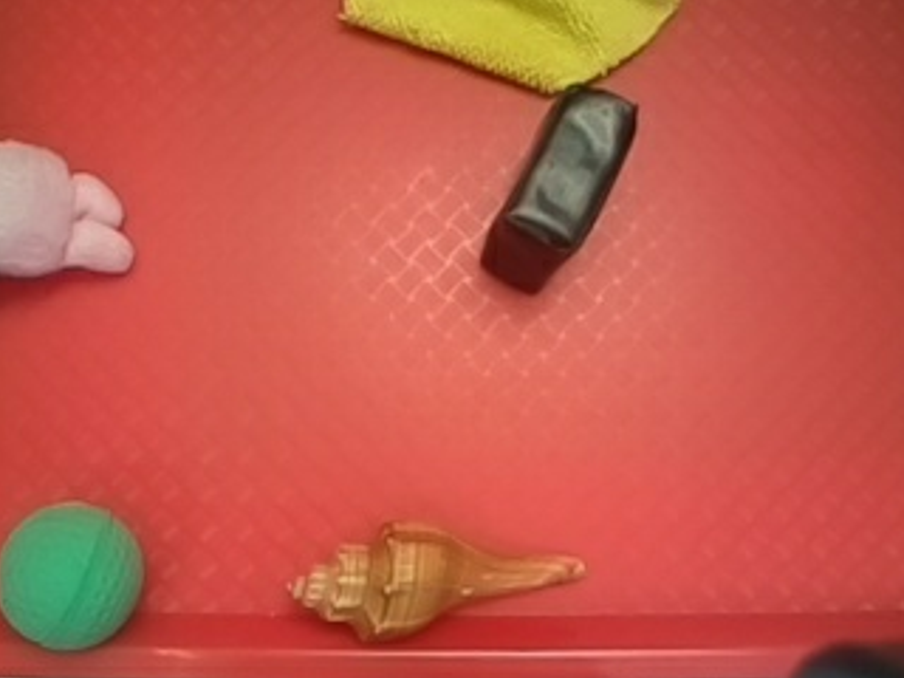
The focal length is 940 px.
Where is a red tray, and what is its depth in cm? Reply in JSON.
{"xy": [419, 425], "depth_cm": 28.4}
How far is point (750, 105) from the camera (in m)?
0.29
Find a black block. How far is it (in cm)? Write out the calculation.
Location: (563, 187)
Edge pixels: (510, 287), (611, 94)
Size in the image = √((611 - 510)² + (287 - 94)²) = 218 px
Physical size ≈ 6.2 cm
Distance = focal length · physical size / size in the image = 940 · 6.2 / 218 = 26.7 cm
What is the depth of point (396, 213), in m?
0.29
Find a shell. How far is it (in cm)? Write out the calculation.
Location: (419, 577)
Edge pixels: (420, 527), (449, 612)
Size in the image = √((449 - 420)² + (612 - 527)²) = 90 px
Physical size ≈ 2.6 cm
Distance = focal length · physical size / size in the image = 940 · 2.6 / 90 = 27.2 cm
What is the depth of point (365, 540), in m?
0.28
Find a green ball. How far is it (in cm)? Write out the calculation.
Location: (72, 572)
Edge pixels: (70, 504), (70, 651)
Size in the image = 651 - 504 = 147 px
Physical size ≈ 4.0 cm
Distance = focal length · physical size / size in the image = 940 · 4.0 / 147 = 25.6 cm
